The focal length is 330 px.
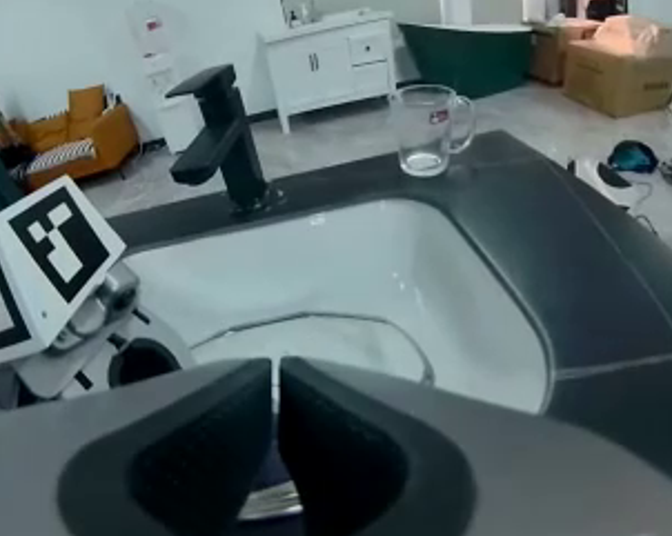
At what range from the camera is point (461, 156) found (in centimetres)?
45.7

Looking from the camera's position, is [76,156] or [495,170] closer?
[495,170]

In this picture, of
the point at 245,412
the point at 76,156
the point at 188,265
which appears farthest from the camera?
the point at 76,156

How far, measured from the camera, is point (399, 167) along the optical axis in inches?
18.24

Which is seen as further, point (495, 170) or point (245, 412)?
point (495, 170)

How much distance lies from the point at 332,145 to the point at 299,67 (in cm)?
67.3

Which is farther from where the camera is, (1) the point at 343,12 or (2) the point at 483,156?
(1) the point at 343,12

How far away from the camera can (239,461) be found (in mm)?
92

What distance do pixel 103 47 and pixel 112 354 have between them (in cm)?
320.9

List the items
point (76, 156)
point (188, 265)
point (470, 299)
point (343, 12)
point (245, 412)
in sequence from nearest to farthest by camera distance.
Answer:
1. point (245, 412)
2. point (470, 299)
3. point (188, 265)
4. point (76, 156)
5. point (343, 12)

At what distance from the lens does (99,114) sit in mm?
2274

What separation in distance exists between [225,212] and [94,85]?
3.048 metres

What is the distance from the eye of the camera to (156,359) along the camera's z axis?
8.27 inches

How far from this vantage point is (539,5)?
2624 mm

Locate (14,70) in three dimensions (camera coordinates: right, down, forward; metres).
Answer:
(-2.930, -1.709, 1.854)

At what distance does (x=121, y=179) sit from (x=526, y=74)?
3832 mm

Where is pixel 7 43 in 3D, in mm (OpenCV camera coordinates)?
(-2924, -1912, 1682)

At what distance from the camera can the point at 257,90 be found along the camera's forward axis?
262.7 centimetres

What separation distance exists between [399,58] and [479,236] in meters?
2.992

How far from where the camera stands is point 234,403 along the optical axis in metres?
0.089

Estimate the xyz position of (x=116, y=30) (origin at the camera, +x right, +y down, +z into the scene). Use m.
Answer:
(-1.804, -1.954, 1.962)

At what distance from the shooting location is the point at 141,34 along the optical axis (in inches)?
74.38

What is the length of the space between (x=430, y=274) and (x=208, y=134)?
299 millimetres
